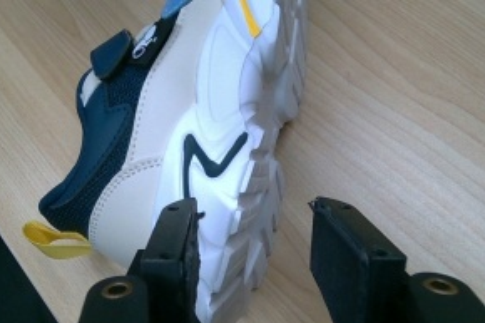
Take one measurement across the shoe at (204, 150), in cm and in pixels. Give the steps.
Actual size: about 9.7 cm
Edges: (77, 109), (281, 175)
Size in the image = sqrt((281 - 77)^2 + (175 - 109)^2) = 214 px
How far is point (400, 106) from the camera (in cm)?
20.7
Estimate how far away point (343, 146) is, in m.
0.206
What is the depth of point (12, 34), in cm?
26.5
